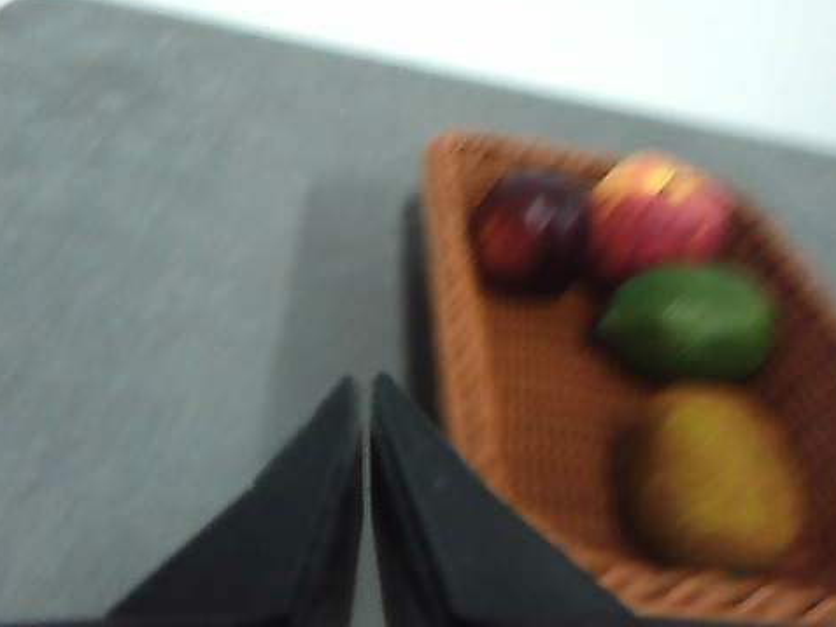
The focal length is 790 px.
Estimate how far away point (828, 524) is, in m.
0.312
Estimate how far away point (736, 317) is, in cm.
35.7
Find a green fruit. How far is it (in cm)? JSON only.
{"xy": [679, 321], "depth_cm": 35.4}
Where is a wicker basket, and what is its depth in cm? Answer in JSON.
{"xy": [535, 403], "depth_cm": 35.1}
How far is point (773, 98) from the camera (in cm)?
76.3
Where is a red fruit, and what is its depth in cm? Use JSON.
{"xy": [531, 219], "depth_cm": 39.3}
